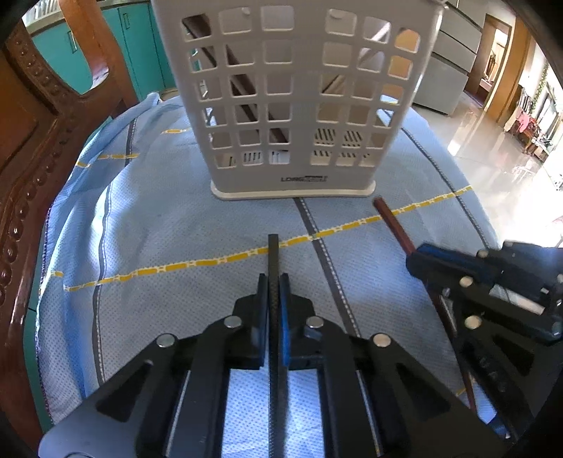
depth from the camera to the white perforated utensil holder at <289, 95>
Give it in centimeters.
About 9.3 centimeters.

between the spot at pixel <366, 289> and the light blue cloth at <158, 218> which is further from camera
The light blue cloth at <158, 218>.

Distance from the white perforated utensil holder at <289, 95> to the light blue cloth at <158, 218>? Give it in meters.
About 0.123 meters.

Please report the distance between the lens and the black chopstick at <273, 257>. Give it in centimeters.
About 13.4 centimeters.

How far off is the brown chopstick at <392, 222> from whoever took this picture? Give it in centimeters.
About 14.9 centimeters.

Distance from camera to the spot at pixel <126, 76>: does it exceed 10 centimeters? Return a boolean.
True

